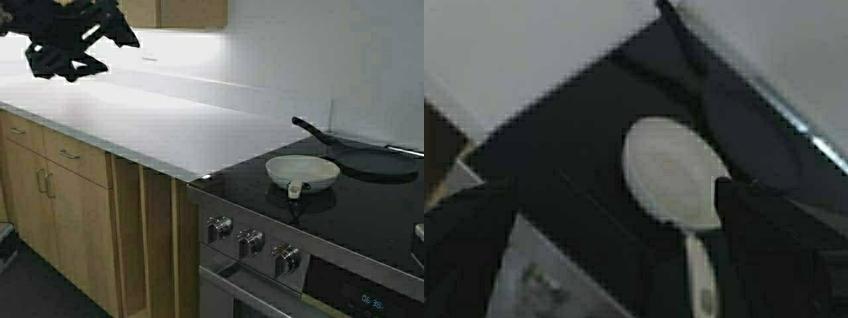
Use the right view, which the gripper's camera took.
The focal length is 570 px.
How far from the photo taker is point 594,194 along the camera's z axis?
59.4 cm

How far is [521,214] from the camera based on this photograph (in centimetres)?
52.8

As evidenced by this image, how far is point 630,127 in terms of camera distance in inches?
27.59

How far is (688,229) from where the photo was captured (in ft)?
2.084

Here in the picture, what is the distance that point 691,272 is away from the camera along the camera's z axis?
58.2 cm

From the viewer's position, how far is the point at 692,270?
0.582 m

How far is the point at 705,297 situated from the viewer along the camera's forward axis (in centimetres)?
56.2

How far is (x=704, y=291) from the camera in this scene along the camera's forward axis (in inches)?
22.29
